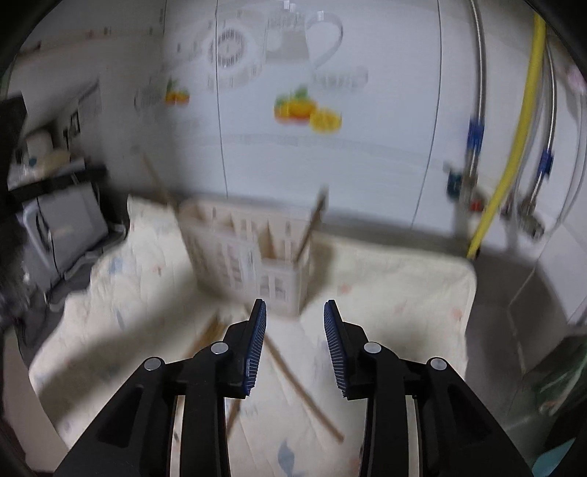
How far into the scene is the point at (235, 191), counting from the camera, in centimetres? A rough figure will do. 40 centimetres.
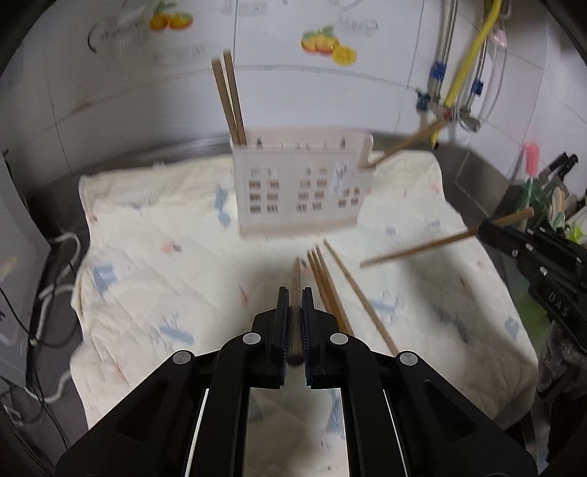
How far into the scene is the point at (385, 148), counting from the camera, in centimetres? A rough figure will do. 42 centimetres.
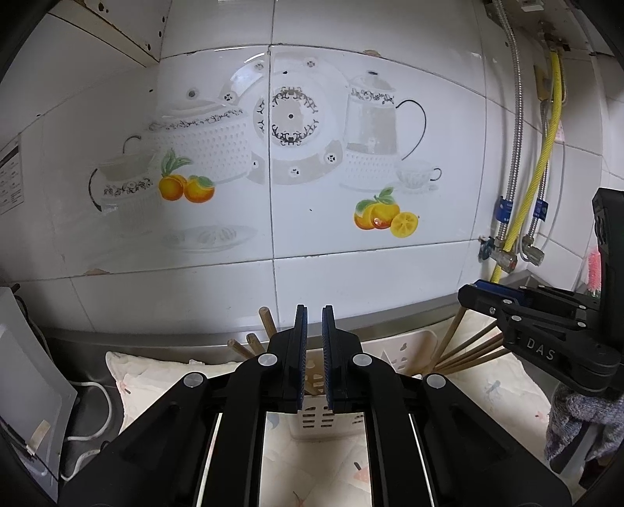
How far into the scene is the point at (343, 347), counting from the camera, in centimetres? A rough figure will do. 9 centimetres.
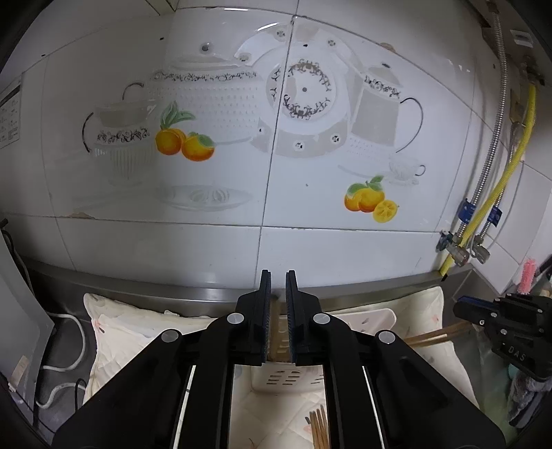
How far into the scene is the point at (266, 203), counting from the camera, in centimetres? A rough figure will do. 25 centimetres.
